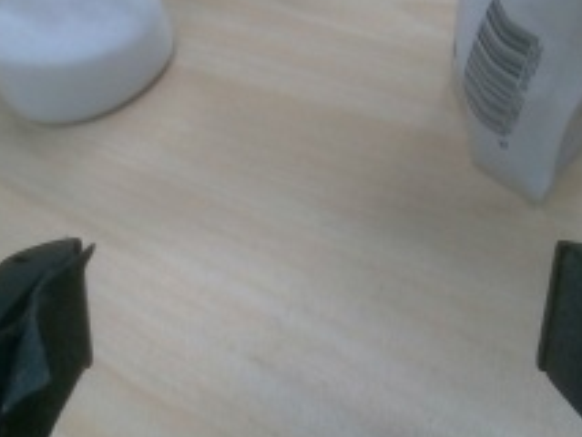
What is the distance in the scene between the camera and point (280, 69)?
23.5cm

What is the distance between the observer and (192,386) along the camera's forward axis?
15.7cm

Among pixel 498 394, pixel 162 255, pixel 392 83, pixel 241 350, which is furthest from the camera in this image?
pixel 392 83

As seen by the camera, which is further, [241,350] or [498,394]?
[241,350]

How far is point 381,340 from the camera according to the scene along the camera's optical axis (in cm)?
15.5

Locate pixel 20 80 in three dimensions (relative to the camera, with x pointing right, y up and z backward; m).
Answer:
(-0.104, 0.053, -0.223)

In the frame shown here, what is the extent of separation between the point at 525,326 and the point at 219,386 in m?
0.079

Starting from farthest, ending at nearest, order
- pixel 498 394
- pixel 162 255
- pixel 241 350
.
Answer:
pixel 162 255 → pixel 241 350 → pixel 498 394

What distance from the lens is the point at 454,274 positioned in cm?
16.4

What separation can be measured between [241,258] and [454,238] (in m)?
0.063

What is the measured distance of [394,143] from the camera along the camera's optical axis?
0.199 m

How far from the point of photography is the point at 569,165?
0.590ft

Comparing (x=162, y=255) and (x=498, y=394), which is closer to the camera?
(x=498, y=394)

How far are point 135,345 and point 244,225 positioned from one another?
0.164 ft

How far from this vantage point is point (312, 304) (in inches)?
6.53

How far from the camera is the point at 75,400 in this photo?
0.527ft

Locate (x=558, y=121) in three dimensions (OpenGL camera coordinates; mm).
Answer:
(65, 24, -149)

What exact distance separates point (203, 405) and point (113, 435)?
0.082ft

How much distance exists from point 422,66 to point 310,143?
2.07 inches

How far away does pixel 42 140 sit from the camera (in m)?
0.238

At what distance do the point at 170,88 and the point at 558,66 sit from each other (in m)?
0.150

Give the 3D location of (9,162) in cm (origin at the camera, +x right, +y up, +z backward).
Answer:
(-11.4, 2.3, -23.4)

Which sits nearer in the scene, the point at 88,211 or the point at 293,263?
the point at 293,263
